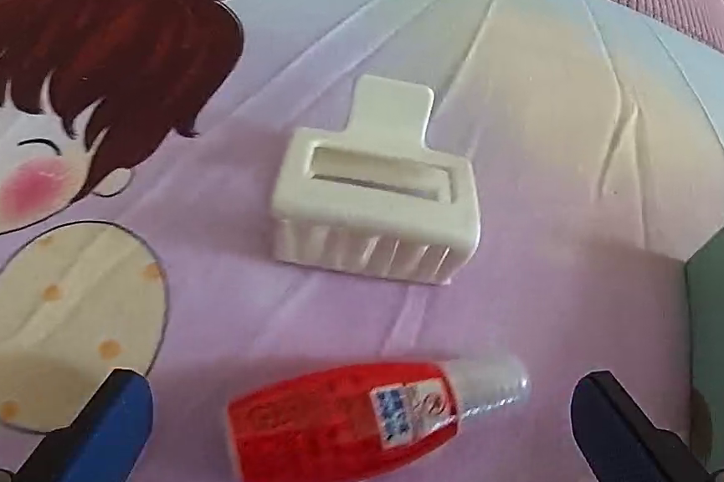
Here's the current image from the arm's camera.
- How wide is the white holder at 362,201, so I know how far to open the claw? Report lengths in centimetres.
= 4.9
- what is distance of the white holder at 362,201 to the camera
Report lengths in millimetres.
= 122
